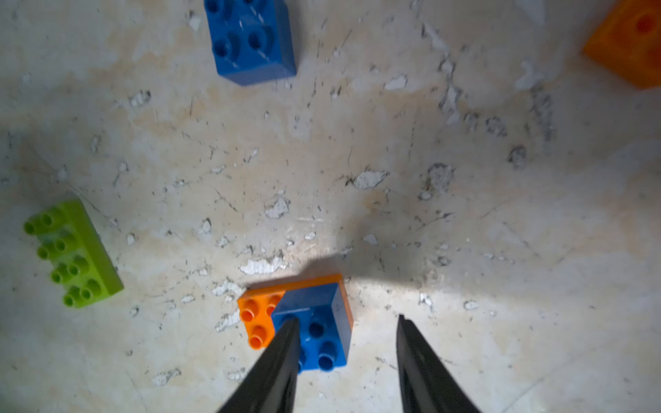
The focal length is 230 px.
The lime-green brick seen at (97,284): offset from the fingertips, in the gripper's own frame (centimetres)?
16.0 centimeters left; 2.5 centimeters down; 4.9 centimeters forward
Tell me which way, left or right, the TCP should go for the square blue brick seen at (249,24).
left
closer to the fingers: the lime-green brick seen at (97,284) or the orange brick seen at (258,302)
the orange brick
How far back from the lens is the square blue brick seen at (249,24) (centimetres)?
9.9 centimeters
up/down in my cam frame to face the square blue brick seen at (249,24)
up
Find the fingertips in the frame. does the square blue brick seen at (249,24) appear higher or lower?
higher
